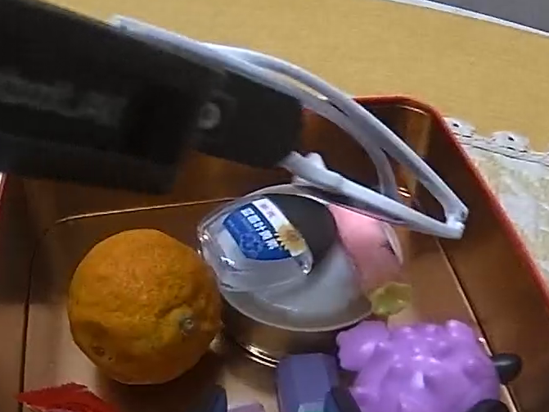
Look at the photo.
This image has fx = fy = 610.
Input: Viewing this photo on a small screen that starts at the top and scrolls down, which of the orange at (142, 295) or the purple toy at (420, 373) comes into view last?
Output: the purple toy
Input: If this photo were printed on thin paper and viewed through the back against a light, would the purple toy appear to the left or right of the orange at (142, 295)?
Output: left
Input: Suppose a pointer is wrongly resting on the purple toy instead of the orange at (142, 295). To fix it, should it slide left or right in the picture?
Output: left
